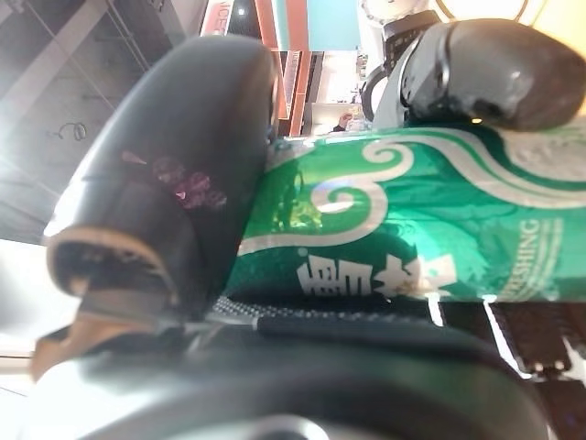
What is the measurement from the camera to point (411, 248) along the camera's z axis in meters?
0.06

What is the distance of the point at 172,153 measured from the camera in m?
0.05

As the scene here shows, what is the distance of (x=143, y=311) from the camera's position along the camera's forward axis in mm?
51

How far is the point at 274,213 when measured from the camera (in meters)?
0.07

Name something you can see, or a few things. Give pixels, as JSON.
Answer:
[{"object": "green can", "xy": [412, 239]}]

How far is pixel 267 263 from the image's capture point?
7.3cm

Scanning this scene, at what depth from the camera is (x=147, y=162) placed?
0.05m

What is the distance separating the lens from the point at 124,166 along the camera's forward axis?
5.1 cm
